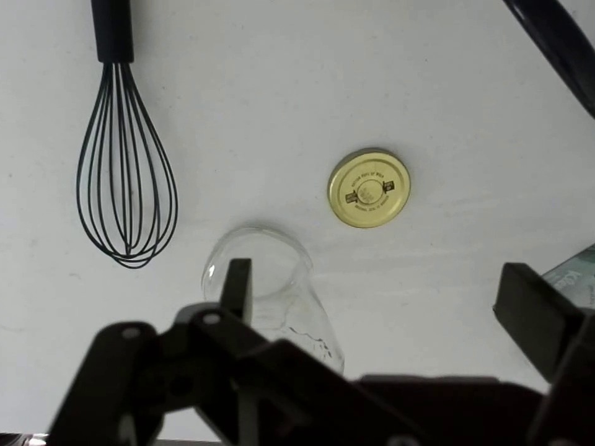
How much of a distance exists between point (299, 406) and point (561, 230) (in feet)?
1.363

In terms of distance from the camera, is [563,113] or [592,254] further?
[592,254]

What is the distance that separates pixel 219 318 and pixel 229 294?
0.60 inches

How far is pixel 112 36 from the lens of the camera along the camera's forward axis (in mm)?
272

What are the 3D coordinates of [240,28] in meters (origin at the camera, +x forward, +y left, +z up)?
(0.303, 0.038, 0.129)

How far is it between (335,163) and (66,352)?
0.947 feet

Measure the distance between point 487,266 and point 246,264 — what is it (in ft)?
1.114

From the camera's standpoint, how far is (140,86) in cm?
31.1

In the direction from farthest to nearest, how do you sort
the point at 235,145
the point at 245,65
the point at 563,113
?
the point at 563,113 → the point at 235,145 → the point at 245,65

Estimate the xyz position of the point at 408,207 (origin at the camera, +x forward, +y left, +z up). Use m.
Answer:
(0.385, -0.093, 0.013)

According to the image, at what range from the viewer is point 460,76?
0.340 meters

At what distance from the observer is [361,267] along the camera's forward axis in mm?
407

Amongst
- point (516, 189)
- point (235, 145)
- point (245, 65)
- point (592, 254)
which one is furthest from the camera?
point (592, 254)

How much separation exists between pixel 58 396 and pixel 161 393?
0.388 m

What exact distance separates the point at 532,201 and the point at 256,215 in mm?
241

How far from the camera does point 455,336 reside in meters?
0.461

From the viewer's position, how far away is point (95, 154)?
12.74 inches

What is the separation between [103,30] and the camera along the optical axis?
0.887ft

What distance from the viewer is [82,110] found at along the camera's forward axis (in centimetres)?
31.2

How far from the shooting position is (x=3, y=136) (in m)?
0.311

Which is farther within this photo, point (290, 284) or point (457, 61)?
point (290, 284)

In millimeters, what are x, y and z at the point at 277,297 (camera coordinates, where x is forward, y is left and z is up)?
(398, 18, -65)
